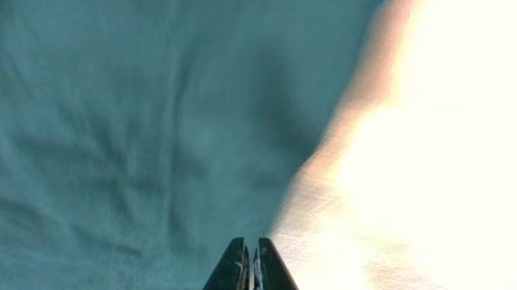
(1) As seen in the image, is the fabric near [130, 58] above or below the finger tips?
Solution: above
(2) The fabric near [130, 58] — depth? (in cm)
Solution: 20.3cm
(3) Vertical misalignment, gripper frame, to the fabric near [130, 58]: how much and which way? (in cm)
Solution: 1.9cm up
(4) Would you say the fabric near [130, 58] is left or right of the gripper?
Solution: left
